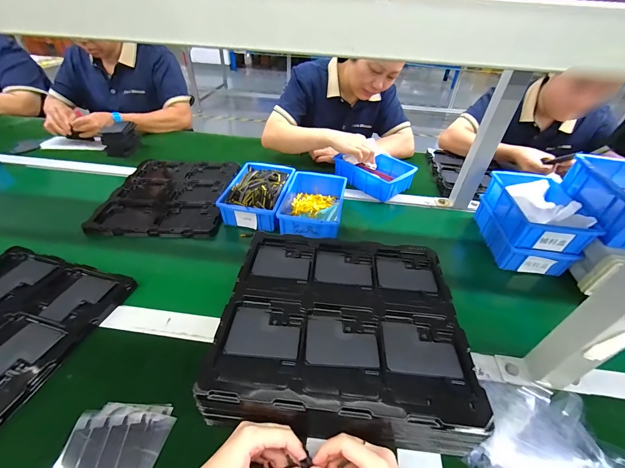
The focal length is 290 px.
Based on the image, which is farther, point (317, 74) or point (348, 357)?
point (317, 74)

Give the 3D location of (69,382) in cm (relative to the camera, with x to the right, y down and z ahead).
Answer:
(-33.8, 20.7, 39.6)

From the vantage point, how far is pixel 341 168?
0.819 metres

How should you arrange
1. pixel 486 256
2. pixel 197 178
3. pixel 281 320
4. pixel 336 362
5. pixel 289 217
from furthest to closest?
pixel 197 178 > pixel 486 256 > pixel 289 217 > pixel 281 320 > pixel 336 362

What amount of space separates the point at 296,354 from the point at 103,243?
1.693 feet

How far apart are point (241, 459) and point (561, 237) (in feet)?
2.082

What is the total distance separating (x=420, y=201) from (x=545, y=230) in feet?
1.023

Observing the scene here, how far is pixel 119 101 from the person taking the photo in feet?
3.589

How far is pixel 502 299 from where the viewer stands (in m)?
0.616

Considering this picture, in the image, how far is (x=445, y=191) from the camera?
814 mm

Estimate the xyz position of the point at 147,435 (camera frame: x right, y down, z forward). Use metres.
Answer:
(-0.202, 0.246, 0.349)

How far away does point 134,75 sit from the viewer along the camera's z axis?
1.054 metres

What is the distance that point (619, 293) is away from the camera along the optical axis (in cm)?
31.3

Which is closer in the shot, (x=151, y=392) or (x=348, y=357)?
(x=348, y=357)

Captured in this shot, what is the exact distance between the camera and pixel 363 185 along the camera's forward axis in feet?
2.582

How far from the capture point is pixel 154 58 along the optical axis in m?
1.036

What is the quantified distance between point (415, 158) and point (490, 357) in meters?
0.701

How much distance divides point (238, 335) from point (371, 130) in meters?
0.870

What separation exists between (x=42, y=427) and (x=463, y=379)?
52.2cm

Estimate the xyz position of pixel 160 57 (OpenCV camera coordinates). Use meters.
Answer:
(-0.555, -0.644, 1.043)

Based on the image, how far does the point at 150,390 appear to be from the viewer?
41.8 centimetres

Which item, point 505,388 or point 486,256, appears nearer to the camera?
point 505,388

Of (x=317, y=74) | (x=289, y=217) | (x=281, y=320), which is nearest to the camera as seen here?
(x=281, y=320)
